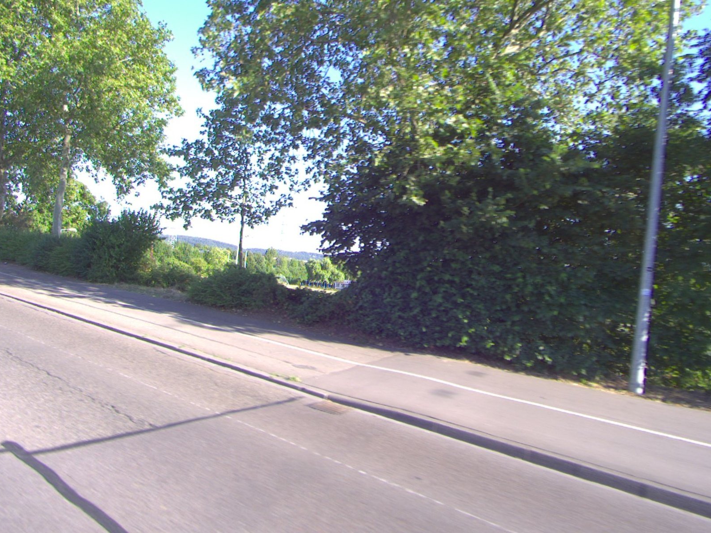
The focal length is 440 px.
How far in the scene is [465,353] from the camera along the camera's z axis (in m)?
9.40

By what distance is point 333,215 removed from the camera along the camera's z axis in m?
11.4

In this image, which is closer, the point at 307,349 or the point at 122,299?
the point at 307,349

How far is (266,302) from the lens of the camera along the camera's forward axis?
1302 cm

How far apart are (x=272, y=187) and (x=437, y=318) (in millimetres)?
6031

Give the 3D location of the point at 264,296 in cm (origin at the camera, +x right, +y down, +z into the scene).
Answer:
(-272, 86, 1306)

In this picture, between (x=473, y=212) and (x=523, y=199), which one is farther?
(x=473, y=212)

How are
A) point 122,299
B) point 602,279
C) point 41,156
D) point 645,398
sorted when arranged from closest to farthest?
point 645,398 < point 602,279 < point 122,299 < point 41,156

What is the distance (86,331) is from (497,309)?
318 inches

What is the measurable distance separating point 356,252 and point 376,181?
1933 mm

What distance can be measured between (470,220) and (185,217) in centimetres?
932

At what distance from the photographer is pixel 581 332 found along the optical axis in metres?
8.42

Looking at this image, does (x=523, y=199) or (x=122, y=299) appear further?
(x=122, y=299)

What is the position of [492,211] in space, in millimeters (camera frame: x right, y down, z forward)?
(2373, -913, 7704)

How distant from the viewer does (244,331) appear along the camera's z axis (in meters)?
10.1

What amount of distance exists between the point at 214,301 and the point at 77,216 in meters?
38.6

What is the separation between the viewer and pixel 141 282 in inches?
715

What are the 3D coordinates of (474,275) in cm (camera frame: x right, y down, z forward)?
(250, 18, 926)

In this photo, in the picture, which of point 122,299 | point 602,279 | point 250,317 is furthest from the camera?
point 122,299

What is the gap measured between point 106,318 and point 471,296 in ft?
26.6

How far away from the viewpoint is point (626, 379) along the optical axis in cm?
871

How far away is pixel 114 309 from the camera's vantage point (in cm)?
1106

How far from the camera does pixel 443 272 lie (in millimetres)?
9559
